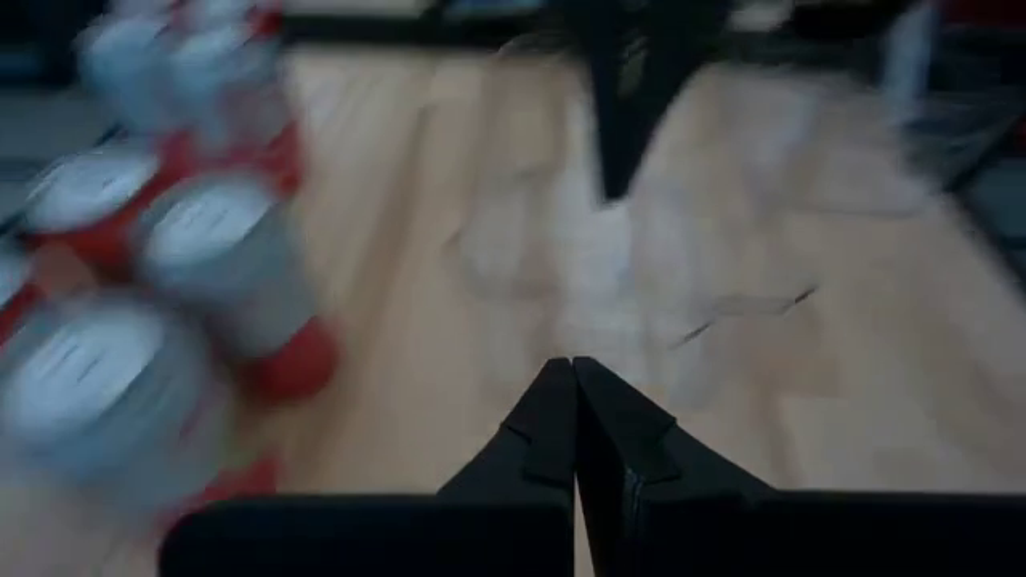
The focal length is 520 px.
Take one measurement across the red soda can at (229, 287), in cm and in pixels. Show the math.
Actual span ≈ 12.2 cm
Endpoints: (187, 182), (274, 397)
Span in pixels = √((274 - 187)² + (397 - 182)²) = 232 px
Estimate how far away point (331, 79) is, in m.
0.568
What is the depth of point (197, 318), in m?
0.237
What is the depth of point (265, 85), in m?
0.371
